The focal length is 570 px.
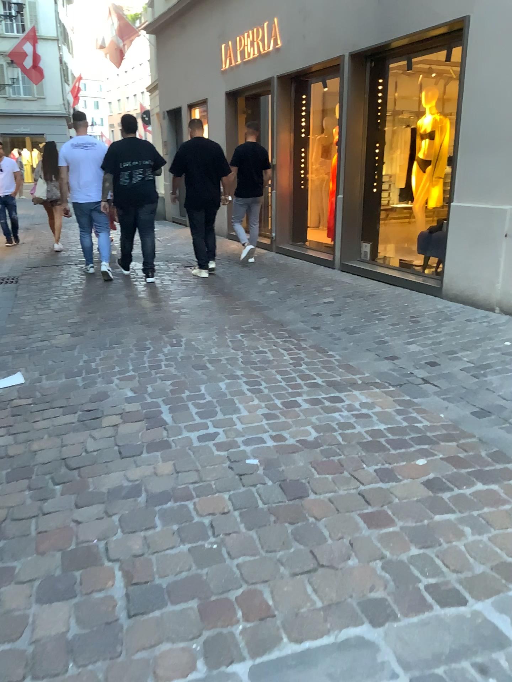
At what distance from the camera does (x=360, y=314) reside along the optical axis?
4887 mm

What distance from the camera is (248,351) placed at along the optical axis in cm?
387

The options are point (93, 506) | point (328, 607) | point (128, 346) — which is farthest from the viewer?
point (128, 346)

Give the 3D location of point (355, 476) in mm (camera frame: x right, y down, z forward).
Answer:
(397, 571, 2254)

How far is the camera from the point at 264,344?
13.3 ft

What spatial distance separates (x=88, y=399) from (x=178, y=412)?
565 mm

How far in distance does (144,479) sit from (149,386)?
104 centimetres

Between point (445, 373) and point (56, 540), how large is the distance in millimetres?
2506

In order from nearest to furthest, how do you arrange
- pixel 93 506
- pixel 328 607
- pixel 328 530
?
pixel 328 607 → pixel 328 530 → pixel 93 506

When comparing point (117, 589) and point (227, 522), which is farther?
point (227, 522)

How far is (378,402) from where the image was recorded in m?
3.04

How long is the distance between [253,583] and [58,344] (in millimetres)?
2918

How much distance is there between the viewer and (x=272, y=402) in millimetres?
2992

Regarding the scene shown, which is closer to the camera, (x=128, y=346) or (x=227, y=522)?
(x=227, y=522)

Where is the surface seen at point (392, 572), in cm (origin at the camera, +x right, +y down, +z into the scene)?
(42, 73, 173)

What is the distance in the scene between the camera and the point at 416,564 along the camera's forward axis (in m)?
1.76

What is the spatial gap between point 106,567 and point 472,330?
3.43m

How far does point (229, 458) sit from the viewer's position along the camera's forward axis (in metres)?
2.40

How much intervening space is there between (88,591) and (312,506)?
31.9 inches

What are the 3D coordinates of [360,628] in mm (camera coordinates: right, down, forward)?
(281, 790, 1515)

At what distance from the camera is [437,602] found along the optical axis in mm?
1615

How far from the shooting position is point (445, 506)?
207 centimetres
